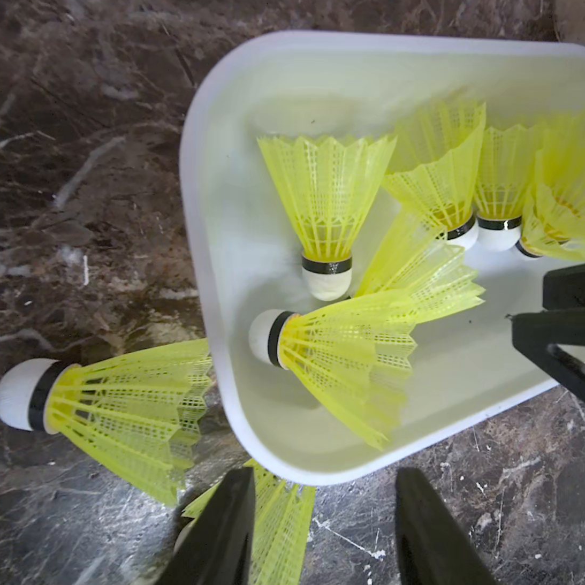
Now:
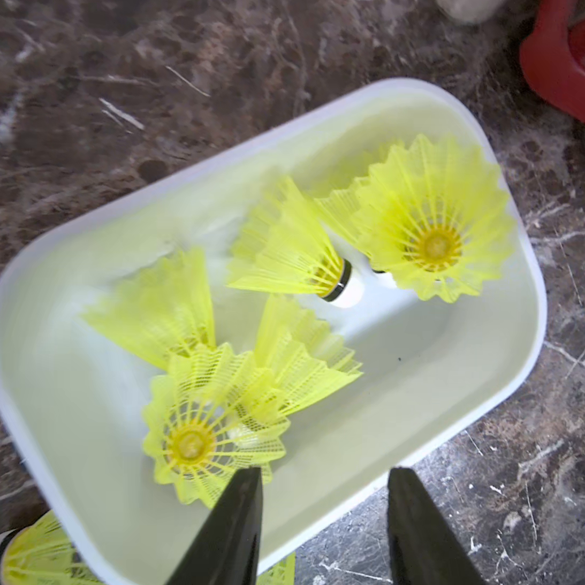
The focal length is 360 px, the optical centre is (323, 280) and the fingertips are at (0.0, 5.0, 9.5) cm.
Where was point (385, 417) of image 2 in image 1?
[431, 381]
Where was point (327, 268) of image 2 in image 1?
[459, 209]
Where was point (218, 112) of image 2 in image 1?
[355, 19]
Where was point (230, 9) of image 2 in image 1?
out of view
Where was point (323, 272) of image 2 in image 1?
[453, 211]
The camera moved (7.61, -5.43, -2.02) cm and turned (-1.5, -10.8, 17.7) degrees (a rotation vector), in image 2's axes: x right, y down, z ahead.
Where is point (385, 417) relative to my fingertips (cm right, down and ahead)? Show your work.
In image 1: (431, 381)
Lens distortion: small
With the camera's turn undone = (431, 381) rotated by (1.5, 10.8, -17.7) degrees = (536, 328)
Parallax in x = 536 - 385 = 151 px
Pixels from centre = 536 - 323 = 213 px
Depth = (focal length * move right - pixels from centre * move ahead) / parallax = (360 * 7.61 - 213 * (-2.02)) / 151 = (2739.6 - (-430.26)) / 151 = 3169.86 / 151 = 21.0 cm
Right of the camera ≈ 3.6 cm
Down from the camera ≈ 7.5 cm
Offset = (right, down, depth) - fingertips = (3.6, 7.5, 21.0) - (0.0, 5.0, 9.5) = (3.6, 2.5, 11.5) cm
If I closed now, would that point be between the fingertips? no
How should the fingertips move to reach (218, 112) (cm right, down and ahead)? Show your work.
In image 1: (355, 19)
Lens distortion: small
With the camera's turn undone = (355, 19) rotated by (1.5, 10.8, -17.7) degrees = (339, -7)
Parallax in x = 339 - 218 = 121 px
Pixels from centre = 339 - 323 = 16 px
Depth = (focal length * move right - pixels from centre * move ahead) / parallax = (360 * 7.61 - 16 * (-2.02)) / 121 = (2739.6 - (-32.32)) / 121 = 2771.92 / 121 = 22.9 cm
Right of the camera ≈ -6.7 cm
Down from the camera ≈ -10.0 cm
Offset = (right, down, depth) - fingertips = (-6.7, -10.0, 22.9) - (0.0, 5.0, 9.5) = (-6.7, -15.0, 13.4) cm
If I closed now, would that point be between the fingertips? no
